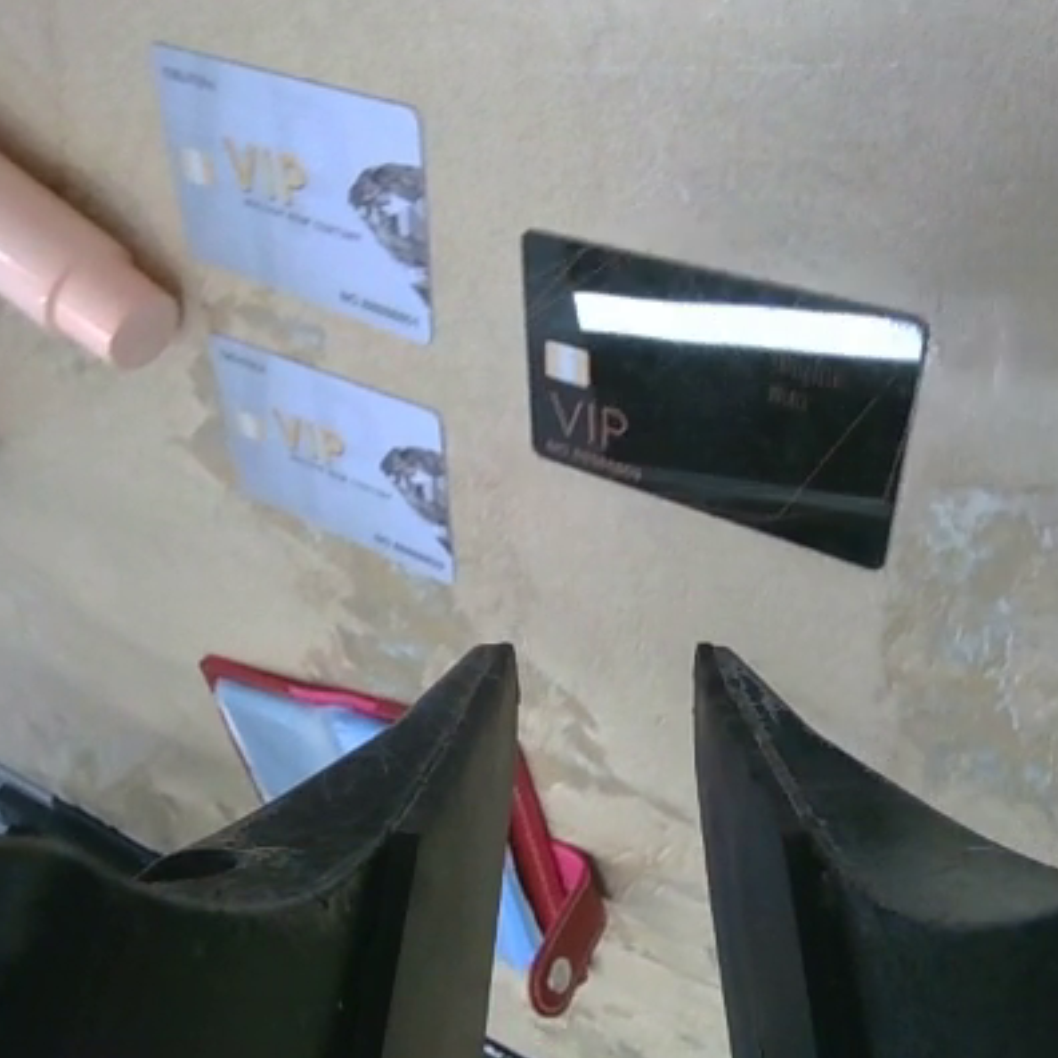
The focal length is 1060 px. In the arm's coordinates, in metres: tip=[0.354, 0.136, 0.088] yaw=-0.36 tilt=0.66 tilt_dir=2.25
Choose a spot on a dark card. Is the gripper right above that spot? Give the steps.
Dark card: at (738, 399)
Going straight down, the gripper lands at: (818, 466)
Gap right in the picture ≈ -0.017 m
Gap up in the picture ≈ 0.009 m
Picture right, in the arm's axes = (cos(yaw), sin(yaw)) = (cos(-0.36), sin(-0.36)) = (0.936, -0.352)
Picture up, in the arm's axes = (-sin(yaw), cos(yaw)) = (0.352, 0.936)
Move = gap right × picture right + gap up × picture up = -0.017 × (0.936, -0.352) + 0.009 × (0.352, 0.936) = (-0.013, 0.014) m
New position = tip + move = (0.354, 0.136) + (-0.013, 0.014) = (0.341, 0.150) m
Distance to move = √((-0.013)² + 0.014²) = 0.019 m
Lined up (within 0.02 m)? 0.019 < 0.02, so yes
